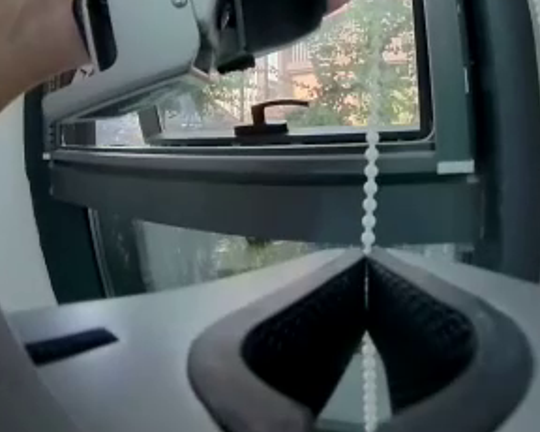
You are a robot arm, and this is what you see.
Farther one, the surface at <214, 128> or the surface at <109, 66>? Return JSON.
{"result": "surface at <214, 128>"}
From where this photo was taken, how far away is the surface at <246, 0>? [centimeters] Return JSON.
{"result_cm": 10.7}
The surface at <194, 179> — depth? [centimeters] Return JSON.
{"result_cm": 35.5}
